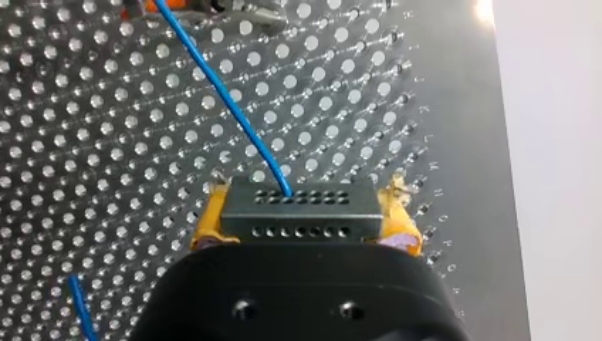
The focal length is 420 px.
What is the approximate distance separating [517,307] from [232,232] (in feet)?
0.929

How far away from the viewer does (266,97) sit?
0.295 meters

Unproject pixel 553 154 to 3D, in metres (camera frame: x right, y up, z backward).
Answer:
(0.174, 0.015, -0.294)

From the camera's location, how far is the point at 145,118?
1.016ft

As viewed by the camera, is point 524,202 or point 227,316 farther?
point 524,202

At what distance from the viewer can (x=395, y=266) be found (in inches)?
3.17

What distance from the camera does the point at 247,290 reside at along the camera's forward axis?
75mm

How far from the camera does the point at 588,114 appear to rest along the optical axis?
0.284 metres

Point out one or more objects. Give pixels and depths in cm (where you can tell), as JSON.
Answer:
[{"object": "blue cable", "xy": [220, 91]}, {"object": "desk", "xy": [105, 155], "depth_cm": 32.2}, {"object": "connector", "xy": [297, 209], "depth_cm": 11.8}]

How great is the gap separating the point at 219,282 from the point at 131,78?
0.263 m

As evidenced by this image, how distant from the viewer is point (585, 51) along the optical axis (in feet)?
0.900

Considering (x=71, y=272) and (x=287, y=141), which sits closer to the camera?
(x=287, y=141)

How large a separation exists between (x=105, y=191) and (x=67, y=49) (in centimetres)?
10.6

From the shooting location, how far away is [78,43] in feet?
0.978

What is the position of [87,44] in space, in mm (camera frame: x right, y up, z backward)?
(-148, 92, -298)

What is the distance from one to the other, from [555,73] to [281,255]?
0.272m

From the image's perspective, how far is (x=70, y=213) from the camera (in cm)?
34.1

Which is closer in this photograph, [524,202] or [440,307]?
[440,307]
